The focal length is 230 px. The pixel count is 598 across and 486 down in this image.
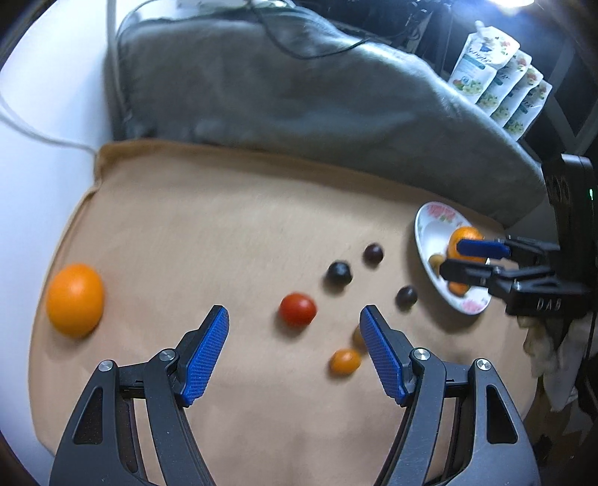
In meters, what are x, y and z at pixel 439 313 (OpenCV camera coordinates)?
(0.187, 0.085, 0.245)

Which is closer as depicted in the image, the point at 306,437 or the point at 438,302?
the point at 306,437

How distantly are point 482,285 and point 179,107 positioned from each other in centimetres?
37.3

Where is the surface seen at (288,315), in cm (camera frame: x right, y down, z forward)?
(-0.5, 6.0, 19.5)

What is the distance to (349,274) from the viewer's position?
0.228 meters

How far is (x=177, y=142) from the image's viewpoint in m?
0.266

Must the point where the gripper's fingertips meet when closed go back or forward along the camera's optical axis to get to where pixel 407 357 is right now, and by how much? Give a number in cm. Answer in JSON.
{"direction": "back", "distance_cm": 6.1}

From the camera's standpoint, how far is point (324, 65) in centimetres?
18.9

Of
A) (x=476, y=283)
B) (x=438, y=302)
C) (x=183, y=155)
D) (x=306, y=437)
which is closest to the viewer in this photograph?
(x=476, y=283)

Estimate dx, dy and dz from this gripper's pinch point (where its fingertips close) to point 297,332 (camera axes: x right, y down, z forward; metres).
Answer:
(0.004, 0.045, 0.075)

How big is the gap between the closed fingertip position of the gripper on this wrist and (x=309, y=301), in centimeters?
7.2

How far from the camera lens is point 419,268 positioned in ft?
0.896

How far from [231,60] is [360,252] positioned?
27.2 centimetres

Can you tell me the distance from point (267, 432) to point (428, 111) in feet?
1.257

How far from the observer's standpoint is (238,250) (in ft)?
0.771

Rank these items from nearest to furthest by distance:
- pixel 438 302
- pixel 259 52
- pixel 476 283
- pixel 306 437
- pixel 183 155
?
pixel 476 283
pixel 306 437
pixel 259 52
pixel 438 302
pixel 183 155

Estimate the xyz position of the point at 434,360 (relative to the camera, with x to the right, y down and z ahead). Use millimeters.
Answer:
(51, 41, 65)

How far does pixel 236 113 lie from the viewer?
0.239 metres

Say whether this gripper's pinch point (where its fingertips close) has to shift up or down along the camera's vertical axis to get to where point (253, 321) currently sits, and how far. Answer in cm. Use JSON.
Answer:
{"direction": "down", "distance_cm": 3.4}

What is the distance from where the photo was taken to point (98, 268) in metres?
0.185

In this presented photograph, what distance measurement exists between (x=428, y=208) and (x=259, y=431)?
351 mm

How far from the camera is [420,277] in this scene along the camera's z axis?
10.50 inches

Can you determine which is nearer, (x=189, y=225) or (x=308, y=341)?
(x=308, y=341)

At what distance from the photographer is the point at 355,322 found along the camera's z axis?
0.727 ft

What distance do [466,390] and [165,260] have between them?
0.839 feet

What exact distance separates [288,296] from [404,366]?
14.3cm

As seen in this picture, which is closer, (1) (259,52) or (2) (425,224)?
(1) (259,52)
